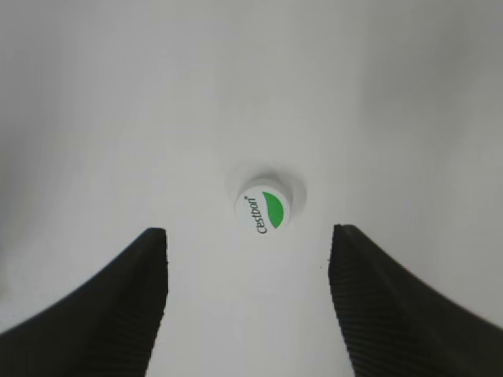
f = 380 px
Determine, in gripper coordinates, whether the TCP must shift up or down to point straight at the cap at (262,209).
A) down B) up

A

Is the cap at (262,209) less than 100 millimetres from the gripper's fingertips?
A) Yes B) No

A

